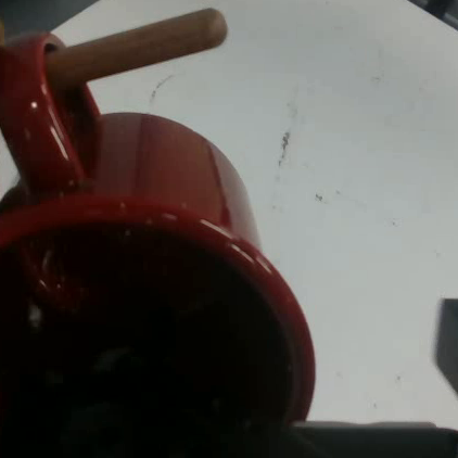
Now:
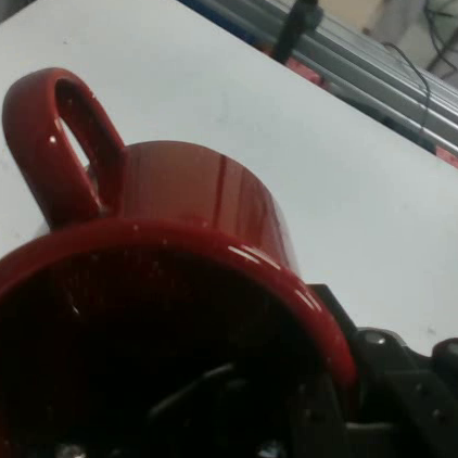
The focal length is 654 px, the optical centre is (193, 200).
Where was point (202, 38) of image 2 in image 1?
out of view
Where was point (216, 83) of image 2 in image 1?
[370, 40]
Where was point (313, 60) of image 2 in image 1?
out of view
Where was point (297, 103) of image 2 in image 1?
out of view
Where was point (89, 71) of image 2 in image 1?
[235, 23]
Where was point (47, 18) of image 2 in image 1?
out of view
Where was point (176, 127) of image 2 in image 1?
[329, 86]
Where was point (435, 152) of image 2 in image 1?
out of view
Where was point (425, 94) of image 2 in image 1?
out of view
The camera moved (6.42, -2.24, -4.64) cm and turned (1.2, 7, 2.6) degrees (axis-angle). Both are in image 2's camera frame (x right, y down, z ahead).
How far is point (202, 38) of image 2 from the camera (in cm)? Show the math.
Same point in image 1: out of view, so can't triangulate
Depth by eye ~ 78.6 cm
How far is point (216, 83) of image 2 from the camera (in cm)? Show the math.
Same point in image 1: (370, 40)
Lens distortion: small
Without the rotation = (370, 40) rotated by (-1.2, -7, -2.6) degrees = (279, 52)
Disparity in x = 279 - 216 = 63 px
Pixels from centre = 279 - 193 = 86 px
Depth = (focal length * move right - pixels from centre * move ahead) / disparity = (654 * 6.42 - 86 * (-4.64)) / 63 = (4198.68 - (-399.04)) / 63 = 4597.72 / 63 = 73.0 cm
